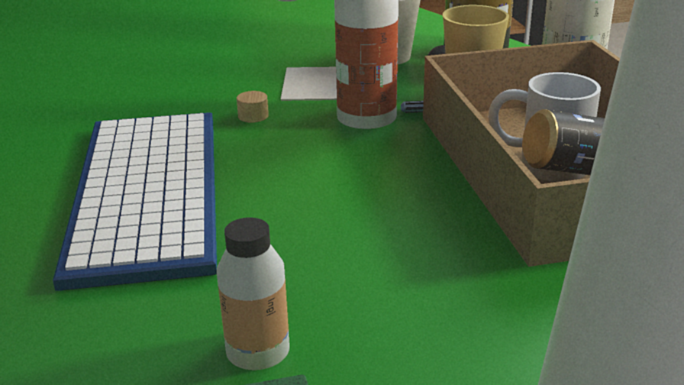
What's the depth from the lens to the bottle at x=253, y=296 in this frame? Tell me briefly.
About 547 millimetres.
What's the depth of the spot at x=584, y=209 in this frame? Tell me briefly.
About 295 millimetres.
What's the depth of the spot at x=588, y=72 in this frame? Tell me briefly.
About 941 millimetres.
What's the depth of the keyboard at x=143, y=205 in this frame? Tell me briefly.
About 752 millimetres.
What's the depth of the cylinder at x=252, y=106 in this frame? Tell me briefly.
About 924 millimetres.
